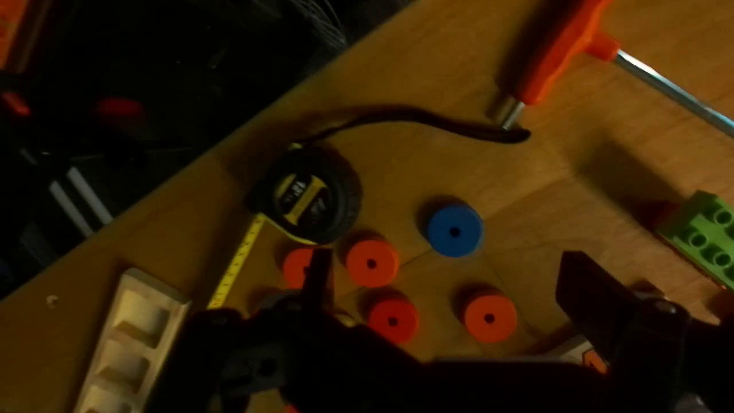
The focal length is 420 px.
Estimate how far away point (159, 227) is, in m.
0.330
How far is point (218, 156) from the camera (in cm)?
30.9
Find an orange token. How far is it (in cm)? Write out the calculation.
Position in the image: (486, 330)
Edge pixels: (463, 321), (517, 316)
Size in the image = sqrt((517 - 463)^2 + (321 - 316)^2) = 54 px
Real size ≈ 3.8 cm
Depth = focal length * real size / size in the image = 420 * 3.8 / 54 = 29.6 cm
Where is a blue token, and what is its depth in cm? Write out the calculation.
Position in the image: (448, 238)
Edge pixels: (430, 243), (480, 218)
Size in the image = sqrt((480 - 430)^2 + (243 - 218)^2) = 56 px
Real size ≈ 3.8 cm
Depth = focal length * real size / size in the image = 420 * 3.8 / 56 = 28.5 cm
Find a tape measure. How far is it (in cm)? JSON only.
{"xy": [309, 195], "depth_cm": 27.0}
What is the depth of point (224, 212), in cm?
31.9
